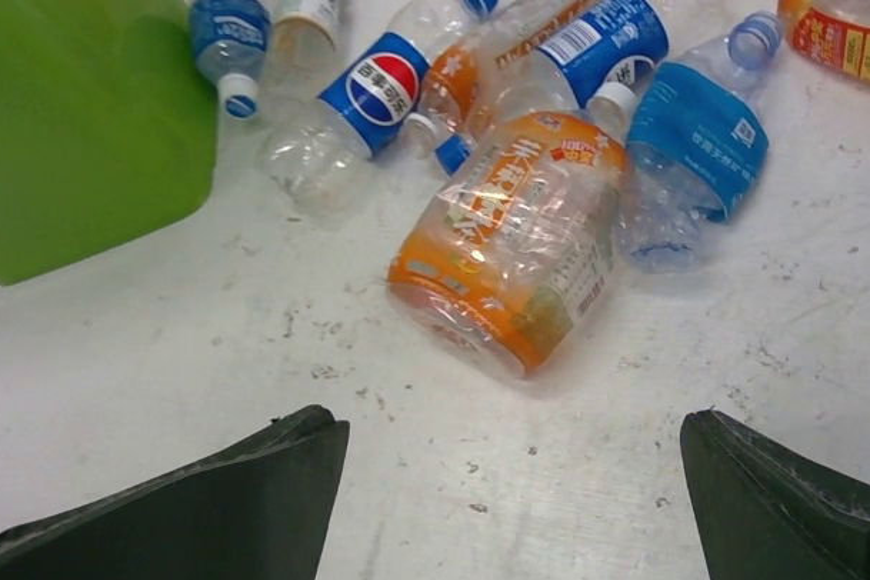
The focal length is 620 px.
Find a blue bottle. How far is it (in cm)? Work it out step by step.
Pixel: (226, 29)
Opposite edges: (196, 60), (263, 60)
Size in pixels = 263 - 196 = 67 px
Real size ~ 5.4 cm
Depth = focal length * real size / size in pixels = 620 * 5.4 / 67 = 50.0 cm
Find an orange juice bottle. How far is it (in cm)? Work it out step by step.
Pixel: (499, 272)
Opposite edges: (467, 162), (609, 273)
Size in pixels = sqrt((609 - 467)**2 + (273 - 162)**2) = 180 px
Real size ~ 10.5 cm
Depth = focal length * real size / size in pixels = 620 * 10.5 / 180 = 36.2 cm
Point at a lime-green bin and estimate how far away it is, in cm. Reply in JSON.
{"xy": [70, 100], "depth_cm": 40.5}
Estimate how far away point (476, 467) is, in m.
0.366
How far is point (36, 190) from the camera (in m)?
0.454
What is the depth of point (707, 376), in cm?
35.2
